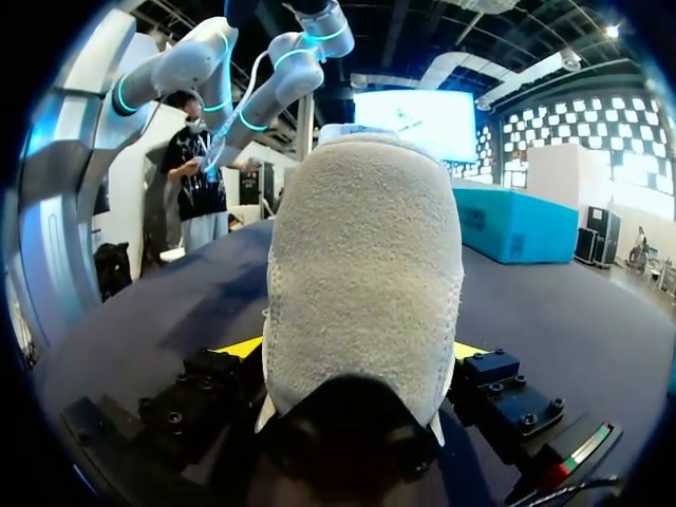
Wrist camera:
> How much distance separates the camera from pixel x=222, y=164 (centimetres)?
approx. 53.8 cm
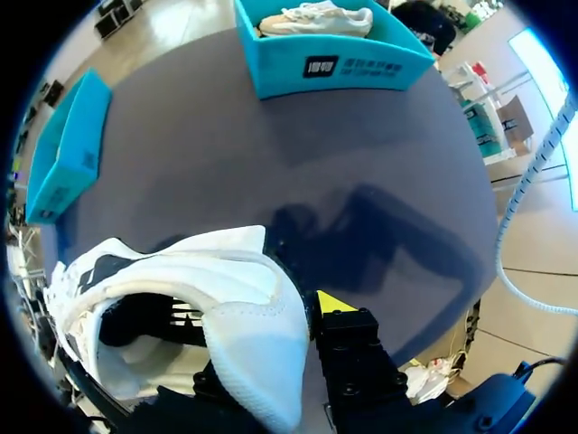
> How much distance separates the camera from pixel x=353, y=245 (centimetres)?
approx. 30.5 cm
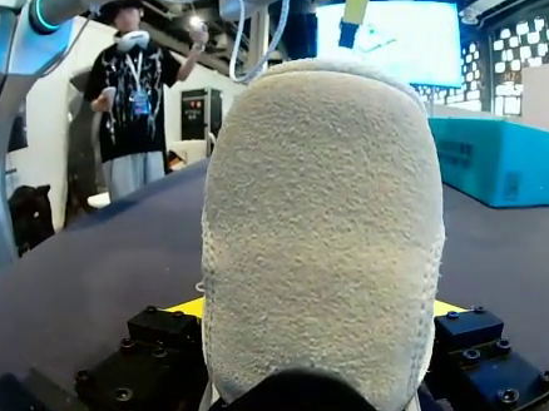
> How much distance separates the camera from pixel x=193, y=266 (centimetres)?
approx. 21.6 cm
